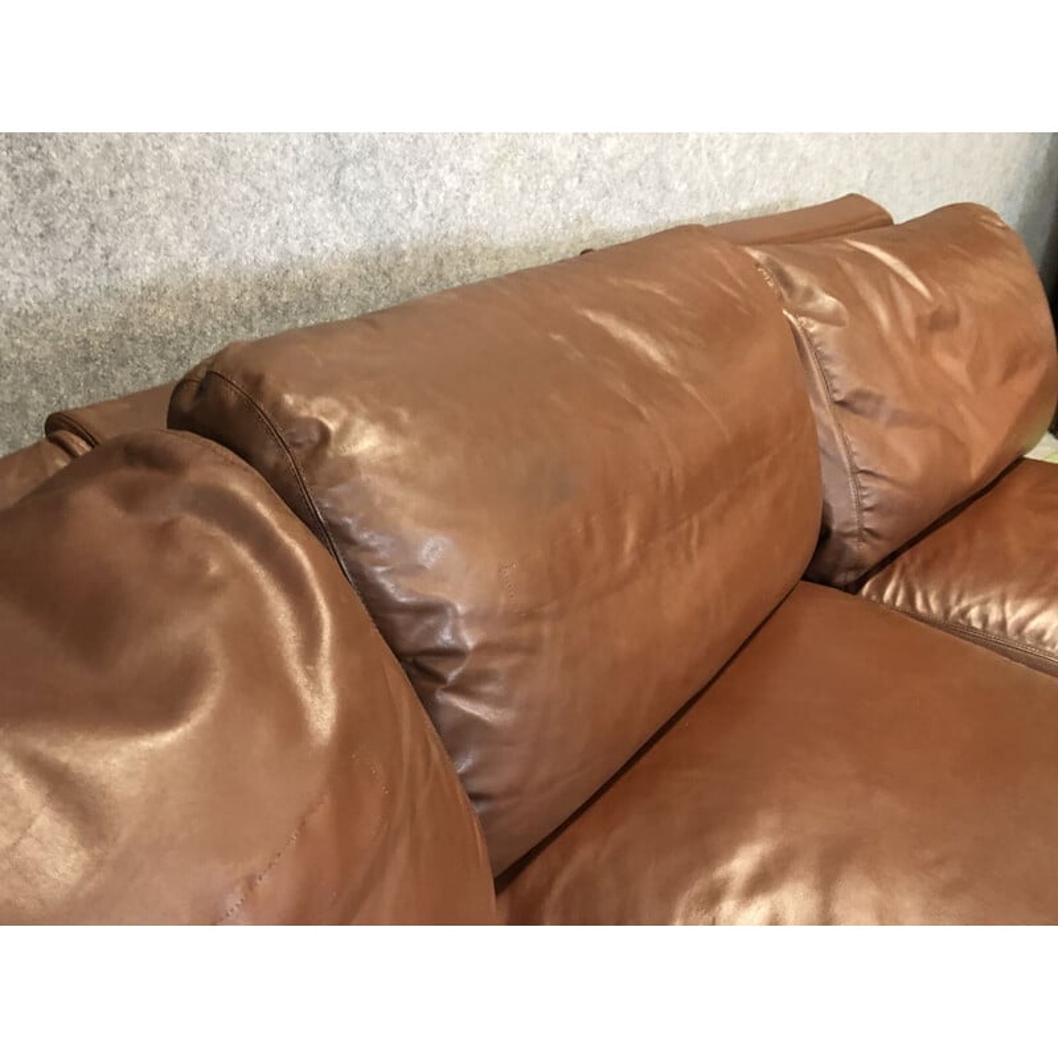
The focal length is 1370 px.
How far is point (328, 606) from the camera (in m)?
1.093
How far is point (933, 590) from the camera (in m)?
1.797
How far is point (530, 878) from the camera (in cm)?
134.5
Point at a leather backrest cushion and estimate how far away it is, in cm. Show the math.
Location: (545, 497)
Opposite edges: (175, 397), (799, 566)
Apparent span = √((799 − 175)² + (566 − 397)²) = 646 px
Physical span ≈ 62.0 cm
Depth = focal length × physical span / apparent span = 1370 × 62.0 / 646 = 131.5 cm
